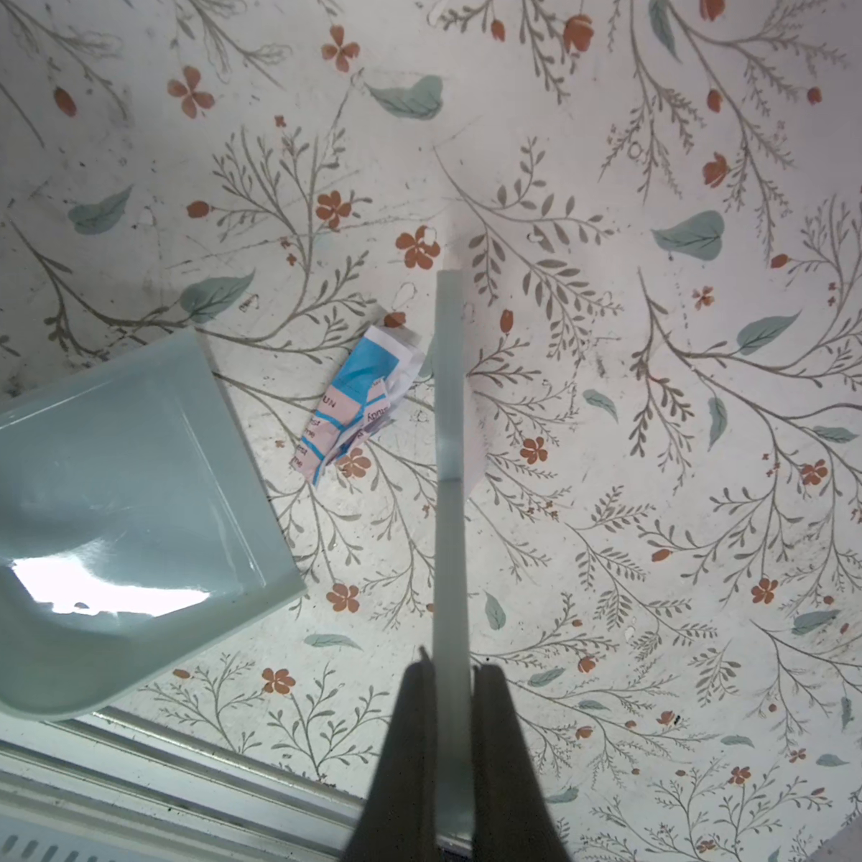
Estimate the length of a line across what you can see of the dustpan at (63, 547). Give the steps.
True size ≈ 12.7 cm
Opposite edges: (5, 408), (124, 693)
Size in pixels = √((124 − 5)² + (693 − 408)²) = 309 px
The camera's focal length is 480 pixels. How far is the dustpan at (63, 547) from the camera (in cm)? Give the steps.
Depth = focal length × true size / size in pixels = 480 × 12.7 / 309 = 19.7 cm
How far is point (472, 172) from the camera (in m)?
0.19
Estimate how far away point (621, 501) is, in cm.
25.7
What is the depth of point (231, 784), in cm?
29.2
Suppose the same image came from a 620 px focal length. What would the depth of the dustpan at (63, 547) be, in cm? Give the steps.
Depth = focal length × true size / size in pixels = 620 × 12.7 / 309 = 25.5 cm
